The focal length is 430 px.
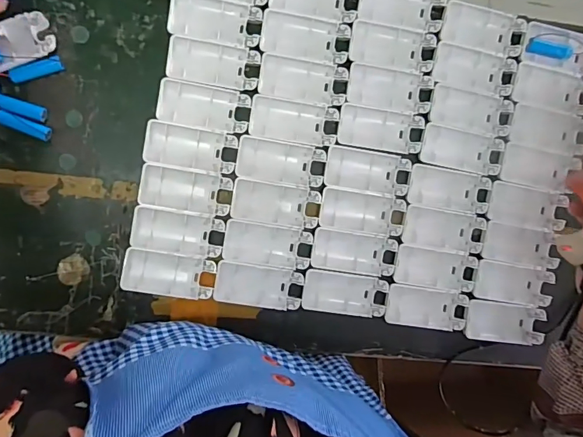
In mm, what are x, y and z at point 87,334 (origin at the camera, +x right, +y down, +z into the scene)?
(-217, 123, 460)

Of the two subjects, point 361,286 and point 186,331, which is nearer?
point 186,331

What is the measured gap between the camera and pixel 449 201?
48.5 cm

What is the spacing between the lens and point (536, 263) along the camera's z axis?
1.630 feet

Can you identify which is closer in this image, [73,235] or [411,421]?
[73,235]

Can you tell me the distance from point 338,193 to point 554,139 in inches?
10.31

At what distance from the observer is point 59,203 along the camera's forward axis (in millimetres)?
457

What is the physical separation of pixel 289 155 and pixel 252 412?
281 mm

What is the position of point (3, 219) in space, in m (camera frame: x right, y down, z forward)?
(-0.300, 0.001, 0.450)

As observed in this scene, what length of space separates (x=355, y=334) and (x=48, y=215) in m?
0.358

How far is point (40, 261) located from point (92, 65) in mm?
213

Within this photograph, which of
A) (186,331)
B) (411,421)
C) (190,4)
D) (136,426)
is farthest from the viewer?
(411,421)

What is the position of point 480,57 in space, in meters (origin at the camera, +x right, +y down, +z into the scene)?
(0.212, -0.180, 0.482)

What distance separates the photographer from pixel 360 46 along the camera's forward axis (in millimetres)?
468

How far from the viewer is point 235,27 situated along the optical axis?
459 millimetres

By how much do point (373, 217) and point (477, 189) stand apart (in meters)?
0.122

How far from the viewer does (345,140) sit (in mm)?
470

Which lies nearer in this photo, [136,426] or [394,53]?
[136,426]

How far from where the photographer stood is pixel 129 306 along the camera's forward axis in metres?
0.464

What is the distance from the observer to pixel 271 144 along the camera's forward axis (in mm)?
474

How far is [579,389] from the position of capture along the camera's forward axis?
0.376 metres

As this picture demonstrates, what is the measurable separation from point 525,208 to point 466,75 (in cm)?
16.7

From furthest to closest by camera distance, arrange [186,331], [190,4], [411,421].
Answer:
[411,421]
[190,4]
[186,331]
